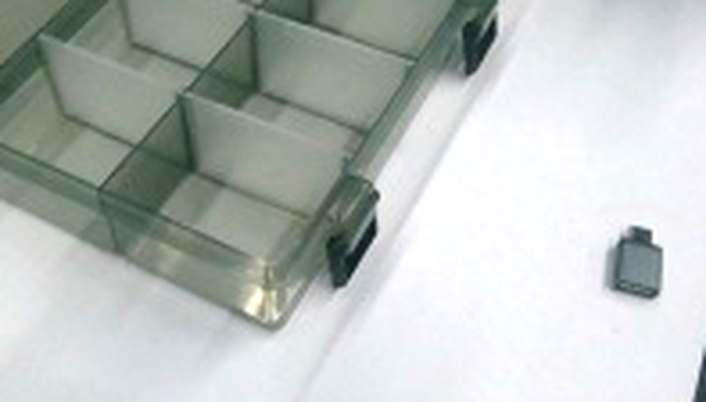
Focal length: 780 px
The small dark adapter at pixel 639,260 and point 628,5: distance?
144mm

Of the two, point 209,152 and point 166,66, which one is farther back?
Point 166,66

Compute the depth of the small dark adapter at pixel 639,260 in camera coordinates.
278mm

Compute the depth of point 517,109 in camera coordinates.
328mm

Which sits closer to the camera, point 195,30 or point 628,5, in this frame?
Point 195,30

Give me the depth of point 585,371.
259mm

